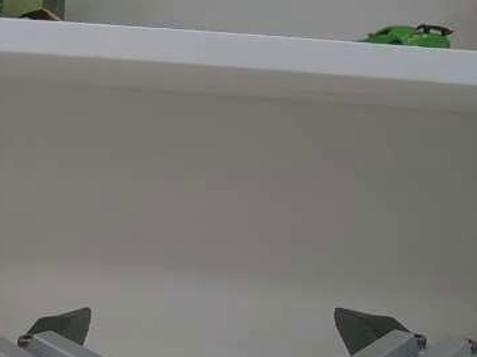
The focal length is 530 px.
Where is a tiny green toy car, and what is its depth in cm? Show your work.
Location: (399, 35)
Opposite edges: (376, 32), (449, 37)
Size in the image = √((449 - 376)² + (37 - 32)²) = 73 px
Physical size ≈ 4.5 cm
Depth = focal length · physical size / size in the image = 530 · 4.5 / 73 = 32.7 cm
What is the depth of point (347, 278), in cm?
53.6
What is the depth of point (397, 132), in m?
0.513
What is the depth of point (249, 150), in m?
0.520
